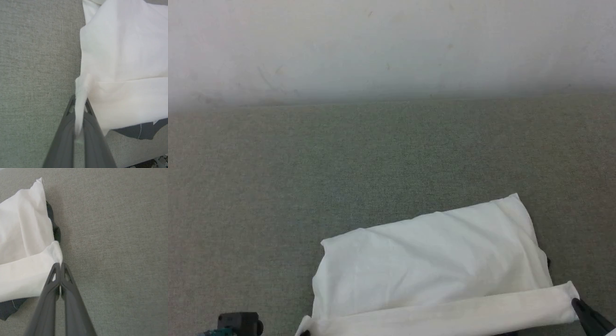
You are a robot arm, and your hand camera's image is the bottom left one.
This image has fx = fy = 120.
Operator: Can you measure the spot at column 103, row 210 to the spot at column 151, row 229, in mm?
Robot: 67 mm
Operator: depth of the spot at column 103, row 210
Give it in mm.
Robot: 179 mm
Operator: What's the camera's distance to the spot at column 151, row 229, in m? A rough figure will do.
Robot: 0.16 m
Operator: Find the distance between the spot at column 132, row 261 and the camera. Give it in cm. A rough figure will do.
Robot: 15 cm
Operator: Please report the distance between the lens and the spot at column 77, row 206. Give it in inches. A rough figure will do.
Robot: 7 in
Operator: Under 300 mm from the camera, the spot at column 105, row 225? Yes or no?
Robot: yes
